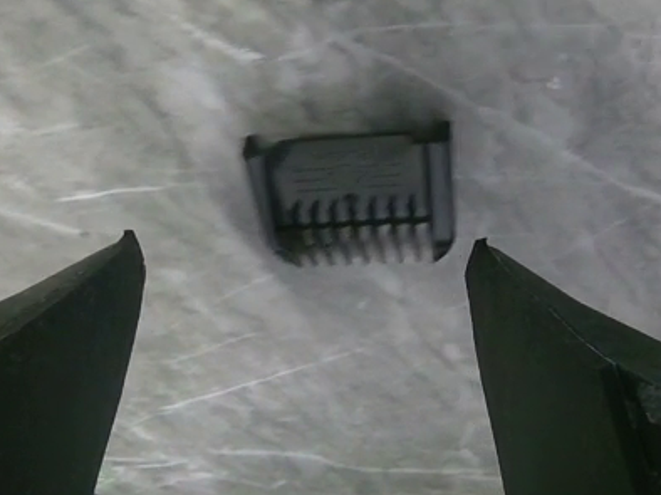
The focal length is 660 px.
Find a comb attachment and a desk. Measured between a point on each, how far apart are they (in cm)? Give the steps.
Comb attachment: pixel (351, 193), depth ≈ 16.3 cm
Desk: pixel (27, 32), depth ≈ 15.0 cm
Difference in the image plane ≈ 8.3 cm
Depth difference = 16.3 - 15.0 = 1.3 cm
Straight-line distance = sqrt(difference in the image plane^2 + depth difference^2) = sqrt(8.3^2 + 1.3^2) = 8.4 cm
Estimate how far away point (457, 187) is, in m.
0.168
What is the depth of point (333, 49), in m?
0.146
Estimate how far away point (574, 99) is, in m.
0.149
